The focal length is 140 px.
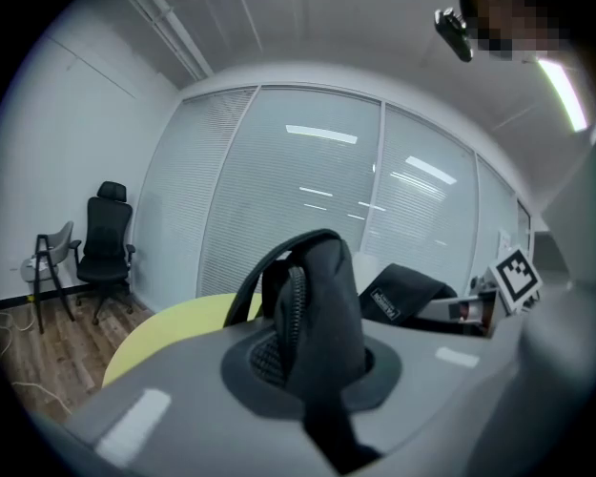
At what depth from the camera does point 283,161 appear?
927 mm

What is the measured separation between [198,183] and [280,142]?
718 millimetres

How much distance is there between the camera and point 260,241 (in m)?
0.923

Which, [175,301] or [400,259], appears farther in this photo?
[175,301]

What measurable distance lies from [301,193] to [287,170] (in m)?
0.195

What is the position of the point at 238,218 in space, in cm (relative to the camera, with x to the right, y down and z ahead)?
(-40.5, -13.4, 94.2)

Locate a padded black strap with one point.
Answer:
[314, 309]

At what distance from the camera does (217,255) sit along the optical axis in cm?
94.9

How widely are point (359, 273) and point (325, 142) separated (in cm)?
89.7

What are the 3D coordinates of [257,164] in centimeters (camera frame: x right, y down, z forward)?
(-28.7, -52.7, 94.2)

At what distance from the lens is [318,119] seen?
35.92 inches

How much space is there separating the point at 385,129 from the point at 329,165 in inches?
23.32

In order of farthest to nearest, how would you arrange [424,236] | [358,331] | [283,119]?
[283,119] → [424,236] → [358,331]

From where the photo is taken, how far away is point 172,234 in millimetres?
1000

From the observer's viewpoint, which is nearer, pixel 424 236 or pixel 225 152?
pixel 424 236

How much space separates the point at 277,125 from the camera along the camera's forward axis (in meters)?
0.941

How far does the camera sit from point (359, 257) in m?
0.623

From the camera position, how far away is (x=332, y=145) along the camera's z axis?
89.8 centimetres
